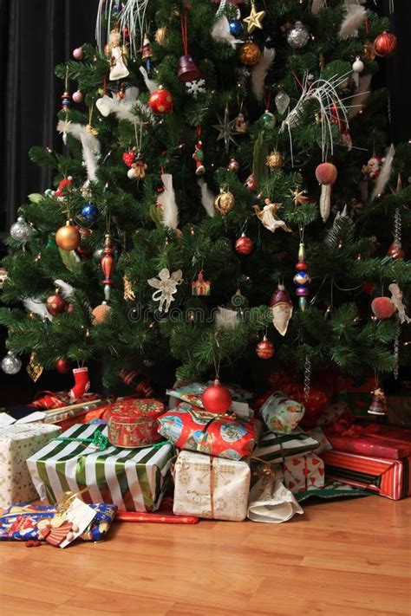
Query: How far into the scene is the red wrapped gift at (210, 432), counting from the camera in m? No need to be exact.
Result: about 1.9 m
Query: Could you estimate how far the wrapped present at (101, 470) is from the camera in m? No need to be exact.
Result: about 1.9 m
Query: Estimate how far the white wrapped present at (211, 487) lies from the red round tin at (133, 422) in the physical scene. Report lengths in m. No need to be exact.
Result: about 0.2 m
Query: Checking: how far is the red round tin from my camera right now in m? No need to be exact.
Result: about 2.0 m
